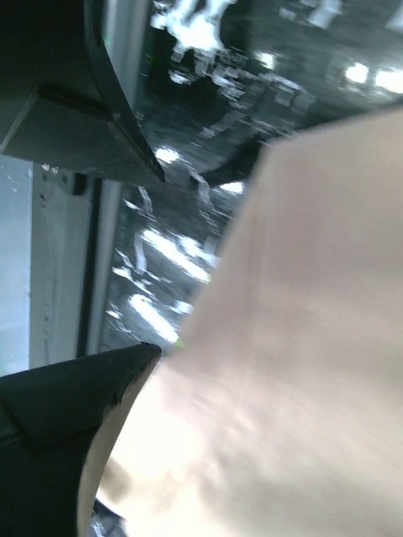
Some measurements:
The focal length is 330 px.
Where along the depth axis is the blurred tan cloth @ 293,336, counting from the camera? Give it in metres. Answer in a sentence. The blurred tan cloth @ 293,336 sits 0.121 meters from the camera.
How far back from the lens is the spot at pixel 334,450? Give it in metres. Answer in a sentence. The camera is separated from the spot at pixel 334,450 by 0.114 meters.
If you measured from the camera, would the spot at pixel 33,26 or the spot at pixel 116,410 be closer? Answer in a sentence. Out of the spot at pixel 33,26 and the spot at pixel 116,410, closest to the camera is the spot at pixel 33,26.
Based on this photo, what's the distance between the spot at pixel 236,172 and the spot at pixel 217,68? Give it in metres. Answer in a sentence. distance from the spot at pixel 236,172 to the spot at pixel 217,68 is roughly 0.043 meters
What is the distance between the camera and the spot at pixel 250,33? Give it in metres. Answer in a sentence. Relative to the camera, the spot at pixel 250,33 sits at a depth of 0.118 meters.
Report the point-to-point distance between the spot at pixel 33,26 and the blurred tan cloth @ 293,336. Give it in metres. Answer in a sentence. The direct distance between the spot at pixel 33,26 and the blurred tan cloth @ 293,336 works out to 0.112 meters.
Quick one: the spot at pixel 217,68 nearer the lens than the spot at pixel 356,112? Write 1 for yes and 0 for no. 0
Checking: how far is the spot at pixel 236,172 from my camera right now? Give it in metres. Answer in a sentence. Along the camera's viewing axis, the spot at pixel 236,172 is 0.131 meters out.
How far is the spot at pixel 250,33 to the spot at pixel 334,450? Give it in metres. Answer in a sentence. The real-world distance between the spot at pixel 250,33 and the spot at pixel 334,450 is approximately 0.152 meters.
